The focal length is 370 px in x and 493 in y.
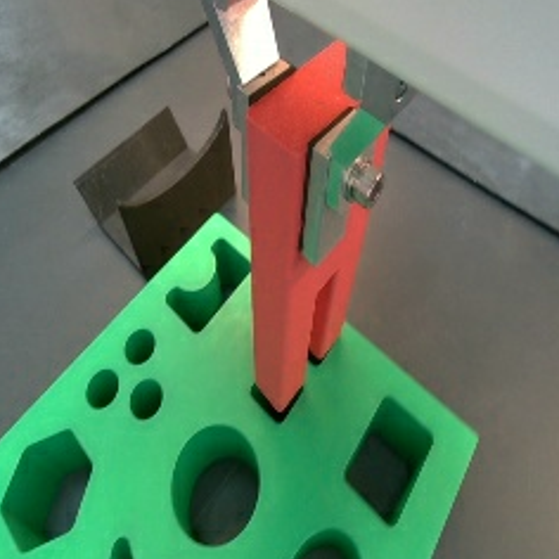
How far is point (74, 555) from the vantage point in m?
0.20

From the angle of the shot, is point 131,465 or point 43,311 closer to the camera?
point 131,465

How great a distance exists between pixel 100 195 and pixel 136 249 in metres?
0.08

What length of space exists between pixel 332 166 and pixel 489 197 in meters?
0.34

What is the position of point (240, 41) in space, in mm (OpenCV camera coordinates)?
(-13, -59, 122)

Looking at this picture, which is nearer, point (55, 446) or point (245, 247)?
point (55, 446)

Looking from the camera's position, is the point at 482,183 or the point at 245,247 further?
the point at 482,183

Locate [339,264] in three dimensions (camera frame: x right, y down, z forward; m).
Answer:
(0.030, -0.006, 0.187)

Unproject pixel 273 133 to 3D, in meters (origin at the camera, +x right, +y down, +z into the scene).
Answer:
(-0.002, -0.035, 0.118)

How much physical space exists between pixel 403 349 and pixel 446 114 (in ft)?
0.69

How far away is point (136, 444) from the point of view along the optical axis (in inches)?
8.85

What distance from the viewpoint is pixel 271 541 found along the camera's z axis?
200 millimetres

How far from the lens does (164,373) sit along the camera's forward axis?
0.810ft

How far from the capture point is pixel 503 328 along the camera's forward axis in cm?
31.7

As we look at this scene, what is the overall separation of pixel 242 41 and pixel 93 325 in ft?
0.87

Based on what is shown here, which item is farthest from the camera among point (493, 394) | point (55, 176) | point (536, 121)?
point (55, 176)

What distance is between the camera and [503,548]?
0.24 m

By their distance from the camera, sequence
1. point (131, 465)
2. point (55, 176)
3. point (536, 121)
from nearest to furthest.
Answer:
1. point (536, 121)
2. point (131, 465)
3. point (55, 176)

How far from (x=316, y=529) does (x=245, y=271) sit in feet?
0.51

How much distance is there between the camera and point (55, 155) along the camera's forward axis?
42.4 centimetres

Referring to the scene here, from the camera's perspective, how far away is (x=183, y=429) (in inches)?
9.00

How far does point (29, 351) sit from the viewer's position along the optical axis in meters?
0.31

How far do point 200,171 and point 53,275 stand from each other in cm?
16.0
